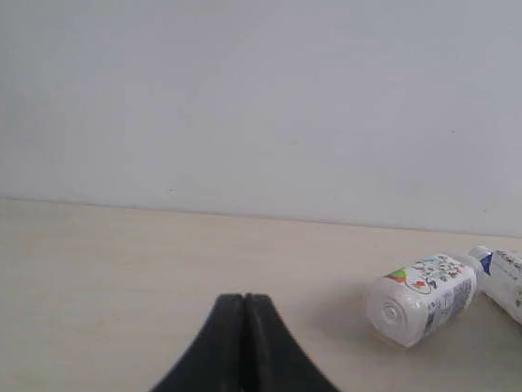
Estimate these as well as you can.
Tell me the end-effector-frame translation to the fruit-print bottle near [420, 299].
Right 17.0 cm, down 17.3 cm, forward 29.1 cm
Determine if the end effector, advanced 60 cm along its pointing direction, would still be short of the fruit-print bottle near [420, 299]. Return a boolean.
False
